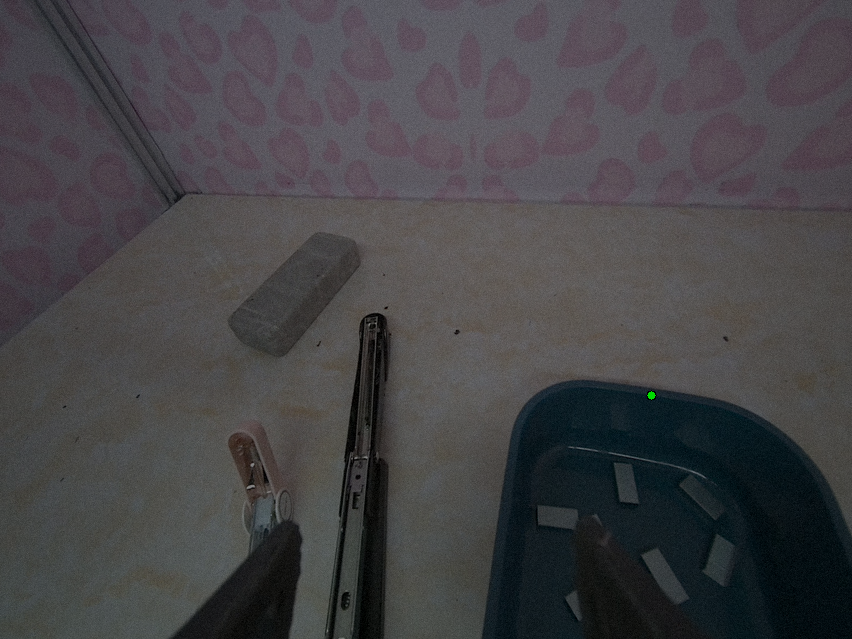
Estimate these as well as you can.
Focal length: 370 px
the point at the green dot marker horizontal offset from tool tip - 5.6in right
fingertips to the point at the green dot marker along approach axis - 5.2in
